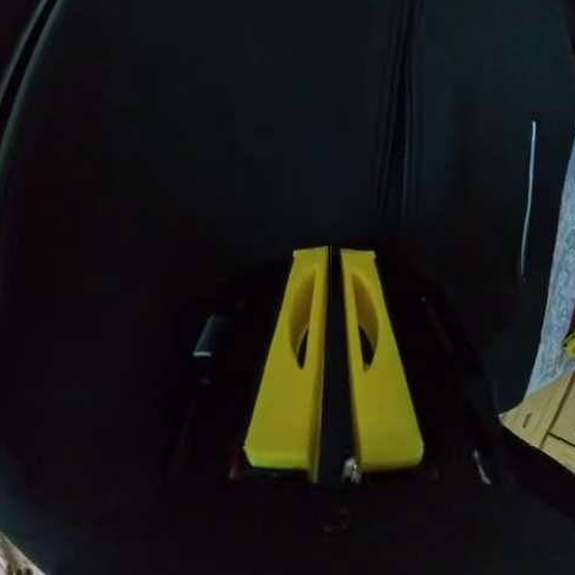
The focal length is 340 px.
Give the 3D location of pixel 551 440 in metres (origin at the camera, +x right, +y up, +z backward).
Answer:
(1.317, -0.822, -1.279)

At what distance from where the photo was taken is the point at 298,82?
0.150 meters

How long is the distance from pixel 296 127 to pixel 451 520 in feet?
0.535

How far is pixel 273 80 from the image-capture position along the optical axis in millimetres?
144

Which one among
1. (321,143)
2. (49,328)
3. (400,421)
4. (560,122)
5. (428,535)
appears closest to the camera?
(428,535)

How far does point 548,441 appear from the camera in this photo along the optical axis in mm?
1291

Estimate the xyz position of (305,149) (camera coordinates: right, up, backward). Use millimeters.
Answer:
(8, 68, -158)

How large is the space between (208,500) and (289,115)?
0.515ft

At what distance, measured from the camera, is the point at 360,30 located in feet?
0.510

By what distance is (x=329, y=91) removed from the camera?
0.520 ft

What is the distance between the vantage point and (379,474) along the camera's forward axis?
0.062 m

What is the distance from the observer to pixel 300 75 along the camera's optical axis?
5.88 inches

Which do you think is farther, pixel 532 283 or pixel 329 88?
pixel 532 283

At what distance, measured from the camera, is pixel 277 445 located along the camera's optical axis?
66mm

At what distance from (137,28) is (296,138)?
0.301 ft

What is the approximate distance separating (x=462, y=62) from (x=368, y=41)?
8.8 centimetres

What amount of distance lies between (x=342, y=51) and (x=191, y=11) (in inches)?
3.30

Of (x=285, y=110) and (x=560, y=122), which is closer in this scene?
(x=285, y=110)

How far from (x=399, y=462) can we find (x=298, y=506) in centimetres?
2.3

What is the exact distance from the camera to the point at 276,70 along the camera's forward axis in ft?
0.470

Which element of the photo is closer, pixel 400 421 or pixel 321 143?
pixel 400 421

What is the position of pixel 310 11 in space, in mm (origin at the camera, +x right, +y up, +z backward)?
(8, 146, -142)

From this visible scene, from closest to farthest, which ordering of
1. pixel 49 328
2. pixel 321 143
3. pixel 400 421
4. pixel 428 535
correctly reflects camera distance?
pixel 428 535 → pixel 400 421 → pixel 49 328 → pixel 321 143
